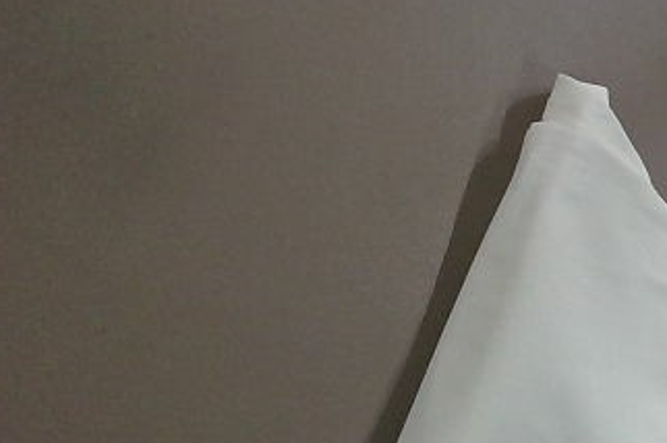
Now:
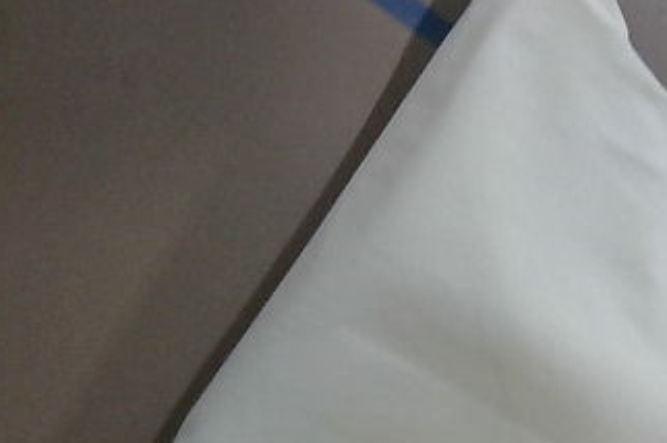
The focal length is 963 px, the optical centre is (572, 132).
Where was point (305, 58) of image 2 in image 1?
out of view
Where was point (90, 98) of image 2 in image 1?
out of view
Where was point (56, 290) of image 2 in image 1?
out of view
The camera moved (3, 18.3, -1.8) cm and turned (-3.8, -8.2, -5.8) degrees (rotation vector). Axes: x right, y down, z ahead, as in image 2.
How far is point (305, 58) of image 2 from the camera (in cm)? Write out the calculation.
In image 1: out of view, so can't triangulate
Depth by eye ~ 29.5 cm
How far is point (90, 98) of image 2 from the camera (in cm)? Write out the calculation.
In image 1: out of view, so can't triangulate
Depth by eye ~ 26.6 cm
